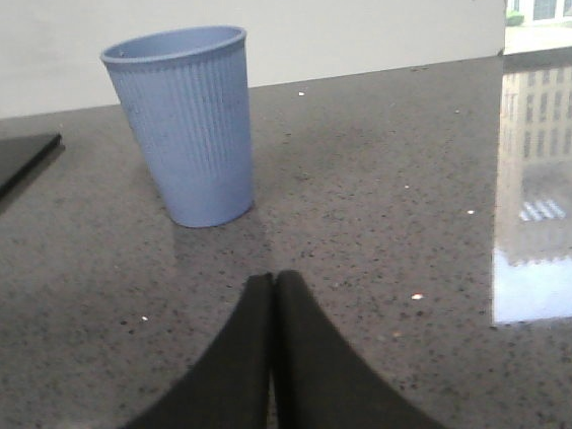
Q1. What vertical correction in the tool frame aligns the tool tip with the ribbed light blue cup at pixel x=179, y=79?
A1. Up: 0.028 m

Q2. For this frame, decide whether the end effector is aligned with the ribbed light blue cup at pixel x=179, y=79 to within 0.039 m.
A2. No

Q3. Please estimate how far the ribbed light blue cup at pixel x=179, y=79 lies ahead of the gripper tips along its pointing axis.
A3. 0.155 m

